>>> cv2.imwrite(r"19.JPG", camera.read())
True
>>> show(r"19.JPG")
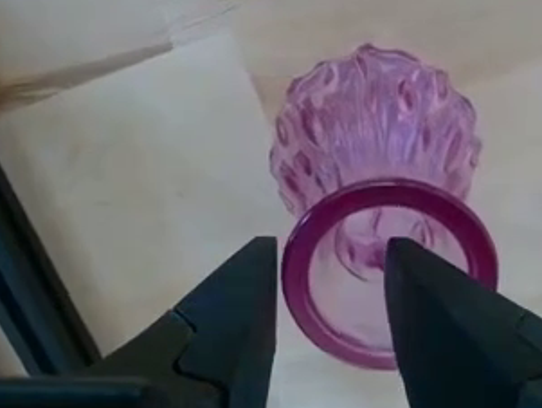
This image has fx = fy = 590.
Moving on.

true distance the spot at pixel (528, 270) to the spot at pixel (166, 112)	14.8 cm
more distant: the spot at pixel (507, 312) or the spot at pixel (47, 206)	the spot at pixel (47, 206)
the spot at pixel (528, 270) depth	22.0 cm
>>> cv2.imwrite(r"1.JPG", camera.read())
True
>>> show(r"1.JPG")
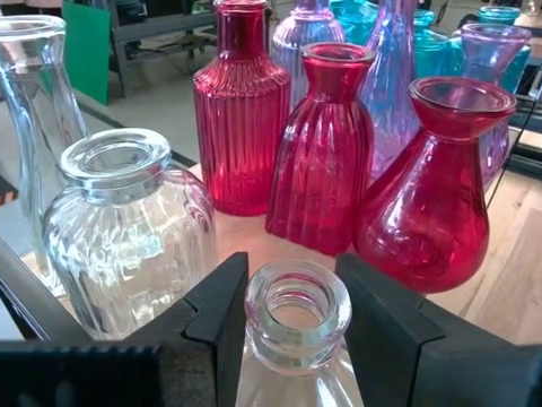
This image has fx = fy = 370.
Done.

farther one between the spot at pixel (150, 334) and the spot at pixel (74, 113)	the spot at pixel (74, 113)
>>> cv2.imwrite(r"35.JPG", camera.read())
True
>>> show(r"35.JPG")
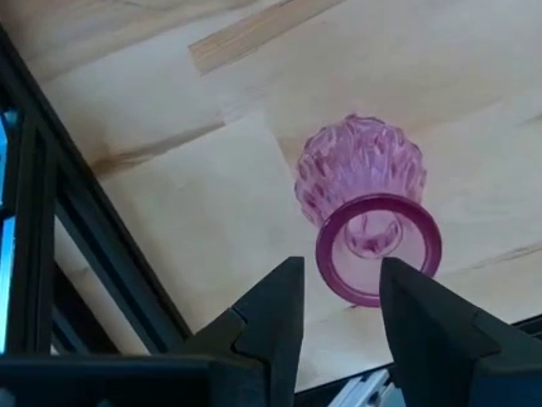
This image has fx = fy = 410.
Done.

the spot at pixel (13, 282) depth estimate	17.3 cm
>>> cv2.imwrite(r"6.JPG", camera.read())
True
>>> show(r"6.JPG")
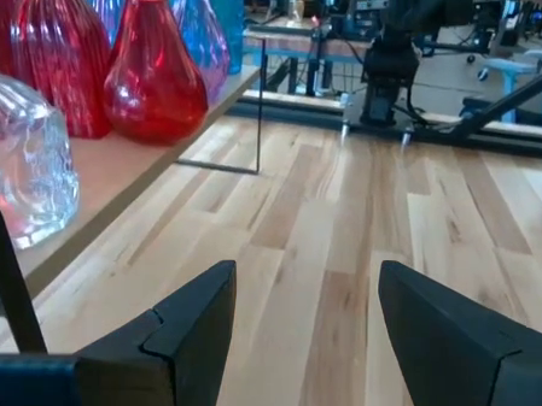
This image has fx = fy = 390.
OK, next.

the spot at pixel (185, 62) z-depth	24.7 cm
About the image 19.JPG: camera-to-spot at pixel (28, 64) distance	21.2 cm
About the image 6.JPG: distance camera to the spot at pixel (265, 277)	36.7 cm
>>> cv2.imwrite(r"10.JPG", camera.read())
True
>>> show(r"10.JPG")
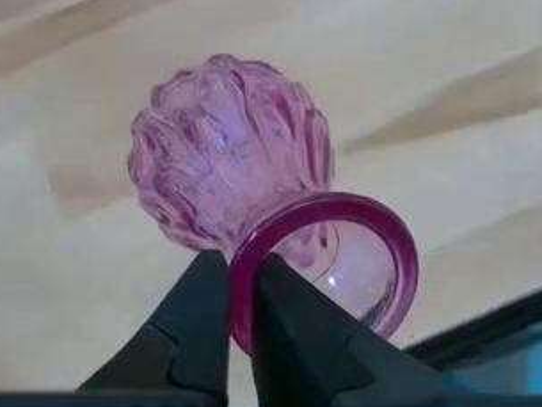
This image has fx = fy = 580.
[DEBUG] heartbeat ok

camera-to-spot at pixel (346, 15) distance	26.5 cm
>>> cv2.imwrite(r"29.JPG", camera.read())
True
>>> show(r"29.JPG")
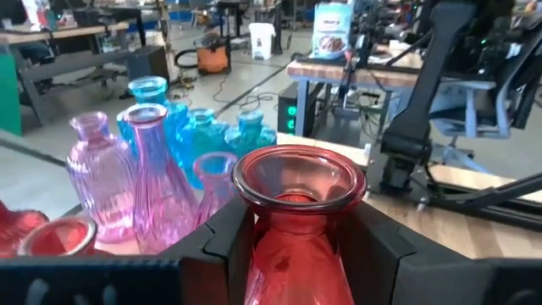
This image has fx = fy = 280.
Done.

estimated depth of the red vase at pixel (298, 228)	8.4 cm
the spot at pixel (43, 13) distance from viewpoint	250.5 cm
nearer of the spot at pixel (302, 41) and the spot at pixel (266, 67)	the spot at pixel (266, 67)
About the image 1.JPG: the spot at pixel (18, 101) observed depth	14.5 cm
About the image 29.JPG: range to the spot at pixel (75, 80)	314.6 cm
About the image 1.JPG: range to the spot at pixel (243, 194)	24.0 cm
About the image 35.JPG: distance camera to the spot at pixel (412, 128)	21.3 cm
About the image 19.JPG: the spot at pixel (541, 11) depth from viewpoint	18.3 cm
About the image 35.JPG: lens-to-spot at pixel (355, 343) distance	26.6 cm
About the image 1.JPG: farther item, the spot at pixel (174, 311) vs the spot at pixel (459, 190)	the spot at pixel (459, 190)
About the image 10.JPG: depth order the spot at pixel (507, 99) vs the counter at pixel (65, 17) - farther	the spot at pixel (507, 99)
